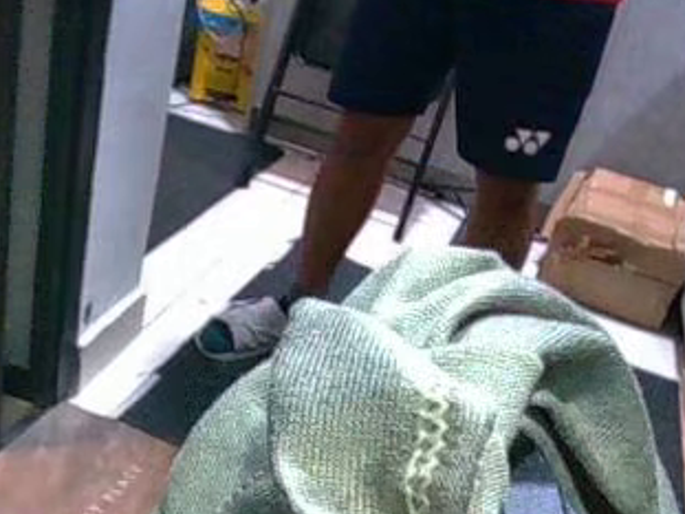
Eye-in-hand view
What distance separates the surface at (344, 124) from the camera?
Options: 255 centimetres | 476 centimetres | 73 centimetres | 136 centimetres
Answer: 136 centimetres
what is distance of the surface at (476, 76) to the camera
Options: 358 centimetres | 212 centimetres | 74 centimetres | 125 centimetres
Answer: 125 centimetres
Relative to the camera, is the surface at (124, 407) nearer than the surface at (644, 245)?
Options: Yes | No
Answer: Yes
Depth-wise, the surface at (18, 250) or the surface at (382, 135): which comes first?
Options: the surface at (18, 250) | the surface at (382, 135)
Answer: the surface at (18, 250)
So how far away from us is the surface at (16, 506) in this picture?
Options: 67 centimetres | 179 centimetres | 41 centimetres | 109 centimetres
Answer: 109 centimetres
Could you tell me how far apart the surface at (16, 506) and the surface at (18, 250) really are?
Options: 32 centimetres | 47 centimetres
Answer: 32 centimetres
